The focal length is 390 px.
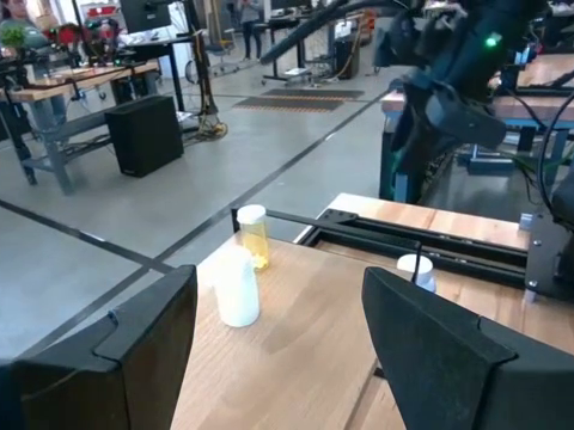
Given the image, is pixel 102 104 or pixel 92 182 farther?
pixel 102 104

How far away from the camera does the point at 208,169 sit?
10.500ft

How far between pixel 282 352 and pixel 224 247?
0.542 feet

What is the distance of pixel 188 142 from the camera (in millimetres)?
3828

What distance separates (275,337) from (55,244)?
248.9 cm

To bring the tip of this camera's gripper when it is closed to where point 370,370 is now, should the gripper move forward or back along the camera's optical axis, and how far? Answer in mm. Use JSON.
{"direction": "forward", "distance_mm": 161}

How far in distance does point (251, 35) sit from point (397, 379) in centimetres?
666.3

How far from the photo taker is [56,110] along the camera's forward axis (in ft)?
9.43

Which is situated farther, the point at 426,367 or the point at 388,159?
the point at 388,159

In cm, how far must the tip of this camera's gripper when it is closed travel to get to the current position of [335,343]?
20.2

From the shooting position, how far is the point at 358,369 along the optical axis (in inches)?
10.67

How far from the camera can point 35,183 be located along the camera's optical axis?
3194 millimetres

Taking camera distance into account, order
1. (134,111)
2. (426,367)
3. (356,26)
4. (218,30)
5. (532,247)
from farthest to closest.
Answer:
(218,30)
(356,26)
(134,111)
(532,247)
(426,367)

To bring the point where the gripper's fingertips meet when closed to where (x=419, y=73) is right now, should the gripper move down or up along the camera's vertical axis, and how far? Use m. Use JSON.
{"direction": "up", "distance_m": 0.135}

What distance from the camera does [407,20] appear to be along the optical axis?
0.32 meters

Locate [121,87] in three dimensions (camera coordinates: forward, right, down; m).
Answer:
(3.409, -1.514, -1.164)

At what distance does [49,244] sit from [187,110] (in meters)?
2.53

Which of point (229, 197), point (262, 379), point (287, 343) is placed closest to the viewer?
point (262, 379)

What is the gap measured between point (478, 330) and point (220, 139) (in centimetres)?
389.5

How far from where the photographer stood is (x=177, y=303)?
0.08 m

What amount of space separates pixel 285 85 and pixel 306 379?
565.4 cm

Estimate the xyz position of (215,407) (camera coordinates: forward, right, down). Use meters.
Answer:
(0.249, -0.047, 0.127)

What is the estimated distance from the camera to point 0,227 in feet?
8.35

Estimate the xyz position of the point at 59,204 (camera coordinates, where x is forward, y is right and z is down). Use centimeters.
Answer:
(279.1, -173.4, -7.8)

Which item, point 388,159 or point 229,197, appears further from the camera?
point 229,197

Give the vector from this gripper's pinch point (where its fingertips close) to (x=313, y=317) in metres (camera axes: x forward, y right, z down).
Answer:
(0.209, 0.021, 0.064)

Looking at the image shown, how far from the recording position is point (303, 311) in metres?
0.33
